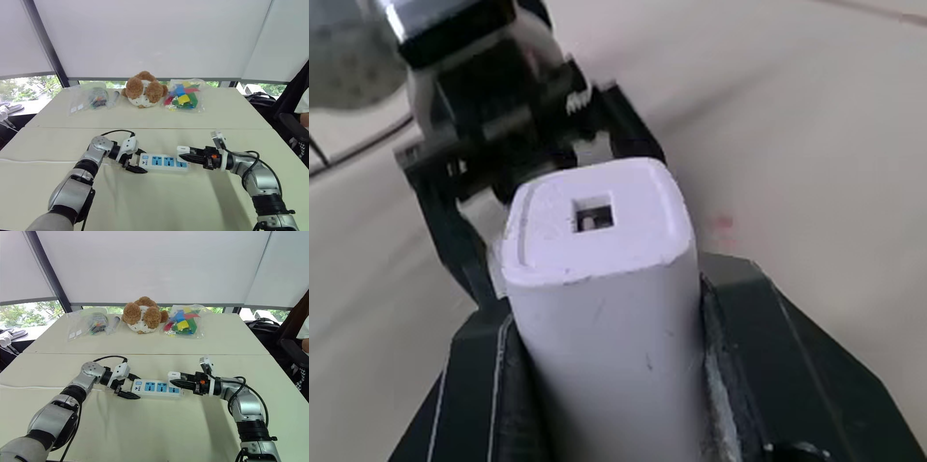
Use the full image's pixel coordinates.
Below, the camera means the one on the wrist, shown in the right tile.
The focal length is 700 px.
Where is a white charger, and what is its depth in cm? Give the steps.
Pixel: (613, 375)
Endpoints: (541, 377), (704, 356)
Apparent size = √((704 - 541)² + (377 - 356)²) = 164 px
True size ≈ 1.9 cm
Distance = focal length · true size / apparent size = 700 · 1.9 / 164 = 8.1 cm
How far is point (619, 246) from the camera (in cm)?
7.8
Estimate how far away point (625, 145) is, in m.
0.246
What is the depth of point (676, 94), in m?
0.329
